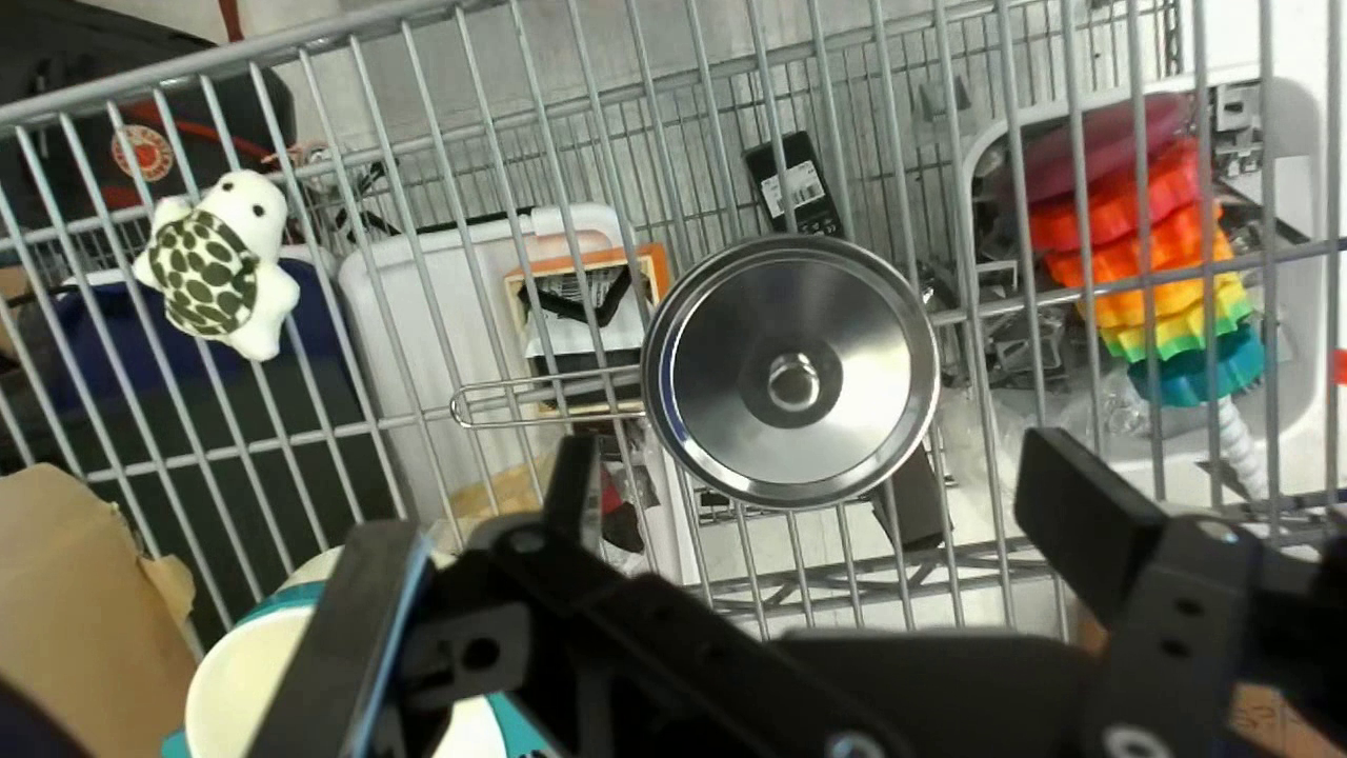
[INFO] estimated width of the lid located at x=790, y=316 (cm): 10.8
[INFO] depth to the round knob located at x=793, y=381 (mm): 281
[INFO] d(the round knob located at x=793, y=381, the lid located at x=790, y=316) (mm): 24
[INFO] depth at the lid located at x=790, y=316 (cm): 27.7
